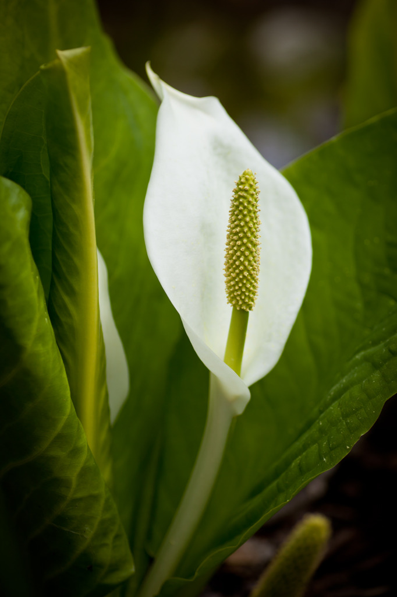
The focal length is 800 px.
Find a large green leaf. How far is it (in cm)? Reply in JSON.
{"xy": [310, 363], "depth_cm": 29.9}
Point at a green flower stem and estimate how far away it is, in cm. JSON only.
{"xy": [236, 339], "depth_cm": 25.1}
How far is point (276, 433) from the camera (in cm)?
29.7
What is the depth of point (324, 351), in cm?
29.7
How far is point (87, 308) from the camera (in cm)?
22.6
